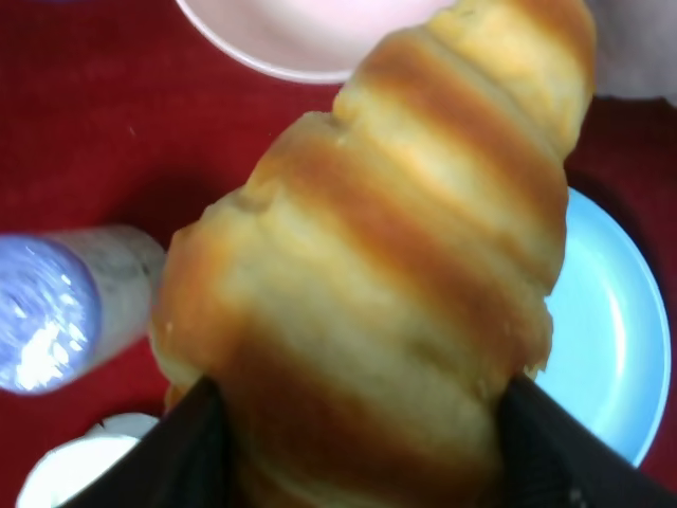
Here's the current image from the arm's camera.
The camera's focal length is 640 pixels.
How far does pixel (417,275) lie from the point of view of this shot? roughly 4.0 inches
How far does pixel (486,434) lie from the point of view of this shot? roughly 4.0 inches
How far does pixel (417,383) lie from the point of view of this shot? roughly 3.8 inches
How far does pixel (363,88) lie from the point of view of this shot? roughly 4.4 inches
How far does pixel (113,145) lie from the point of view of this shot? roughly 14.1 inches
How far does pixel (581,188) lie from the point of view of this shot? roughly 13.9 inches
